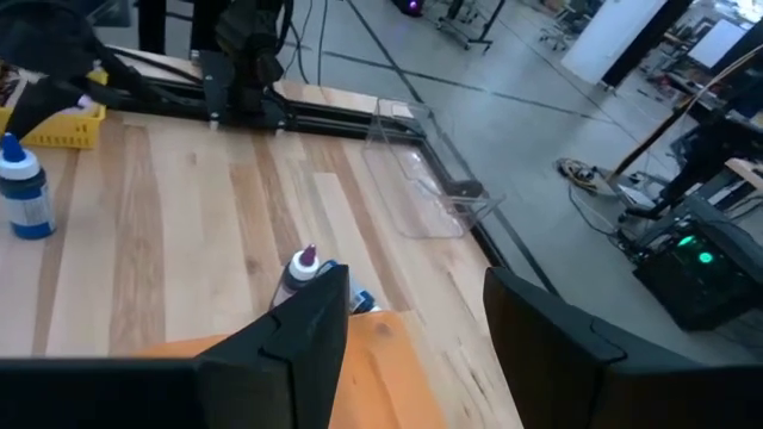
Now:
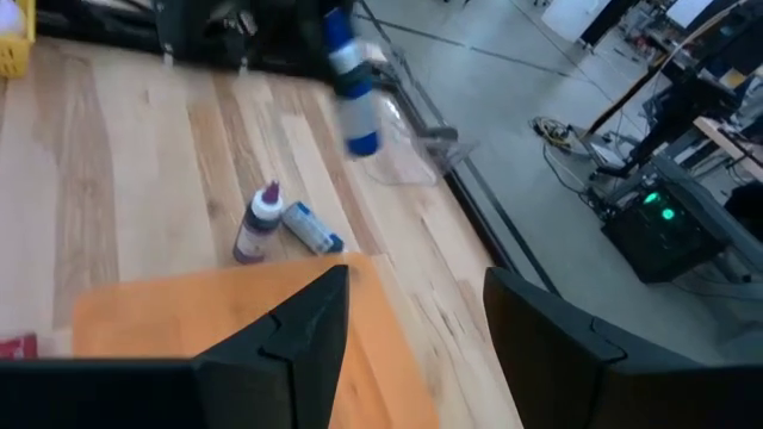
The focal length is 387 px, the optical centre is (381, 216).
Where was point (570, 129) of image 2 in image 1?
[595, 170]
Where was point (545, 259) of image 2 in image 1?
[575, 304]
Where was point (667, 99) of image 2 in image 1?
[695, 139]
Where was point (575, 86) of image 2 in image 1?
[598, 127]
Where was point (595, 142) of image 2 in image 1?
[622, 183]
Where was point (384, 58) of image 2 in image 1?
[410, 115]
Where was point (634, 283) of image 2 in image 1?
[673, 330]
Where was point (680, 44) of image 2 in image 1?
[705, 86]
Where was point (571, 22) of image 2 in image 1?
[592, 65]
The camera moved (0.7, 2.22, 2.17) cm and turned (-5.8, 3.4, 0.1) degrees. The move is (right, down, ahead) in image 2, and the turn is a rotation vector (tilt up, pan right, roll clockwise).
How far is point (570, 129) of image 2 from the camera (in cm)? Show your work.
Same point in image 1: (595, 170)
Lens distortion: small
Corrected for the turn = (595, 170) rotated by (5.8, -3.4, -0.1) degrees = (569, 131)
Parallax in y = 131 - 129 = 2 px, too small to triangulate
Estimated depth: about 364.9 cm
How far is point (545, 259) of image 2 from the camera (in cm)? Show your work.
Same point in image 1: (575, 304)
Lens distortion: small
Corrected for the turn = (575, 304) rotated by (5.8, -3.4, -0.1) degrees = (544, 261)
Parallax in y = 261 - 259 = 2 px, too small to triangulate
Estimated depth: about 223.6 cm
